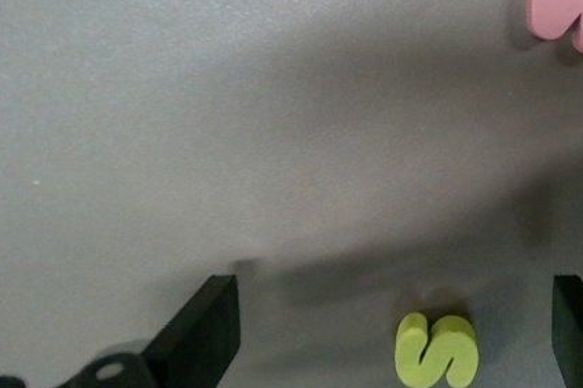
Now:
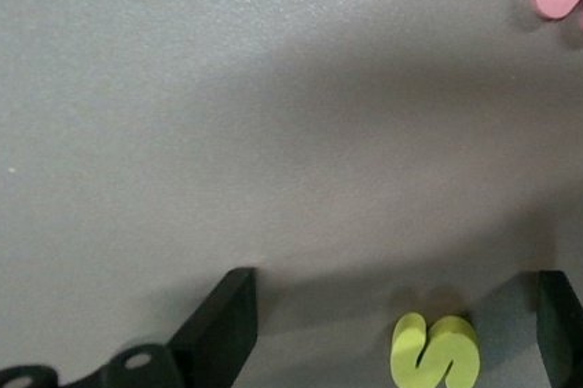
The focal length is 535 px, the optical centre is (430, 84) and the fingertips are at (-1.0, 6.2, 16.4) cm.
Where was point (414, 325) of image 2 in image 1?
[416, 325]
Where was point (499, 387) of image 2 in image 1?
[497, 380]
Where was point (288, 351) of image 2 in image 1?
[284, 339]
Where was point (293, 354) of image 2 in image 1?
[289, 342]
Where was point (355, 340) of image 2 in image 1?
[354, 329]
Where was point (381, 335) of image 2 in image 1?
[384, 330]
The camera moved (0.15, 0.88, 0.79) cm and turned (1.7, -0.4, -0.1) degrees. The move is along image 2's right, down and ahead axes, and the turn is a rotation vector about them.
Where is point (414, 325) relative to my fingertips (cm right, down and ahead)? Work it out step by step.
Match in image 1: (416, 325)
Lens distortion: small
Corrected for the turn = (416, 325) rotated by (-1.7, 0.4, 0.1) degrees = (419, 344)
Parallax in y = 344 - 325 = 19 px
Pixels from centre = 344 - 84 = 260 px
Depth = (focal length * move down - pixels from centre * move ahead) / parallax = (535 * 0.88 - 260 * 0.79) / 19 = (470.8 - 205.4) / 19 = 265.4 / 19 = 14.0 cm
Right of the camera = (x - centre x) * depth / focal length = (414 - 430) * 14.0 / 535 = -0.4 cm
Down from the camera = (y - centre y) * depth / focal length = (325 - 84) * 14.0 / 535 = 6.3 cm
From the fingertips = (right, down, depth) - fingertips = (-0.4, 6.3, 14.0) - (-1.0, 6.2, 16.4) = (0.6, 0.1, -2.4) cm
Is that point where the fingertips would close? yes
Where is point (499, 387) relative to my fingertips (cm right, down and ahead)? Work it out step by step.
Match in image 1: (497, 380)
Lens distortion: small
Corrected for the turn = (497, 380) rotated by (-1.7, 0.4, 0.1) degrees = (501, 401)
Parallax in y = 401 - 387 = 14 px
Pixels from centre = 401 - 84 = 317 px
Depth = (focal length * move down - pixels from centre * move ahead) / parallax = (535 * 0.88 - 317 * 0.79) / 14 = (470.8 - 250.43) / 14 = 220.37 / 14 = 15.7 cm
Right of the camera = (x - centre x) * depth / focal length = (499 - 430) * 15.7 / 535 = 2.0 cm
Down from the camera = (y - centre y) * depth / focal length = (387 - 84) * 15.7 / 535 = 8.9 cm
From the fingertips = (right, down, depth) - fingertips = (2.0, 8.9, 15.7) - (-1.0, 6.2, 16.4) = (3.0, 2.7, -0.7) cm
Is that point where the fingertips would close? no
